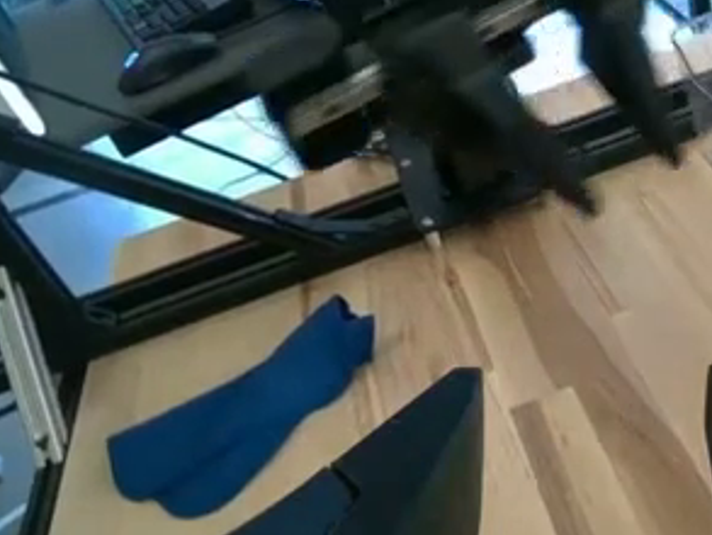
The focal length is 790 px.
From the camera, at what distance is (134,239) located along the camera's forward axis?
84.3cm

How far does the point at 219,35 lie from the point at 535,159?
0.887 m

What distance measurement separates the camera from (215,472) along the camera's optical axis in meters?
0.553

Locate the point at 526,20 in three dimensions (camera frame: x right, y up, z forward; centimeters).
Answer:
(6.0, 8.8, 27.4)

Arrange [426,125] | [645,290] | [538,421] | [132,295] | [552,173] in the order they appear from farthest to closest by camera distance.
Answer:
[132,295] > [645,290] > [538,421] > [426,125] > [552,173]

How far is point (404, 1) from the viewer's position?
0.910 ft

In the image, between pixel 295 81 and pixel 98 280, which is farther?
pixel 98 280

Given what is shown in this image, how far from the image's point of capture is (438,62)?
250mm

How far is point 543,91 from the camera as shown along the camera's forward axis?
811 mm

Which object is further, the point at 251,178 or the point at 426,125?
the point at 251,178

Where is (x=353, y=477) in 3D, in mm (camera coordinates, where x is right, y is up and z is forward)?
(0, -19, 73)

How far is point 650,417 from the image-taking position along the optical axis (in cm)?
45.5

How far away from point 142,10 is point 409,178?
640 mm

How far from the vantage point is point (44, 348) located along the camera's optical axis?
27.62 inches

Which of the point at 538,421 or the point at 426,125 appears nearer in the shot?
the point at 426,125

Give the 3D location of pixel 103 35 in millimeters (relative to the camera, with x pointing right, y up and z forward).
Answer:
(-340, 323, 1187)

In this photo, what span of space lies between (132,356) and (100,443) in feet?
0.306

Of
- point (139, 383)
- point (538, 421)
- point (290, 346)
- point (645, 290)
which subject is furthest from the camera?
point (139, 383)

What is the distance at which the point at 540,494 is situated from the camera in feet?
1.466

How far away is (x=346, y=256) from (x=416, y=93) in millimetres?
435

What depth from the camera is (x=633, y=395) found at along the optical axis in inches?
18.62

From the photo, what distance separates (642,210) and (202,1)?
73.1 centimetres

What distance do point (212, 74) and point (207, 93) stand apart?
0.086 ft
